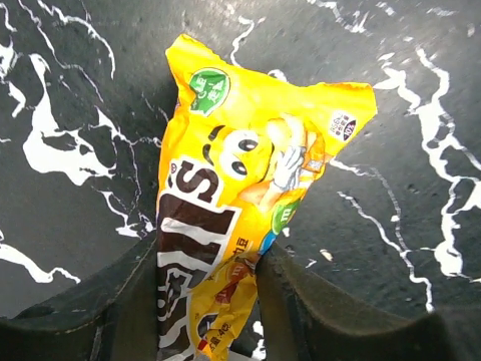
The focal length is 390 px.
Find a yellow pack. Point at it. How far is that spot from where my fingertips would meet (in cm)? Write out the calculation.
Where the fingertips would meet: at (211, 243), depth ≈ 14.9 cm
Yellow pack: at (251, 137), depth ≈ 10.8 cm
Forward = object depth − fingertip depth = 10.8 − 14.9 = -4.1 cm
Right of the fingertips ≈ 1.1 cm
Down from the fingertips ≈ -3.4 cm
Total distance = √(forward² + right² + down²) = √((-4.1)² + 1.1² + (-3.4)²) = 5.4 cm
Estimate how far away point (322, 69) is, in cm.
16.8
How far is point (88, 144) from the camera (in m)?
0.171
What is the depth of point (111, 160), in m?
0.173
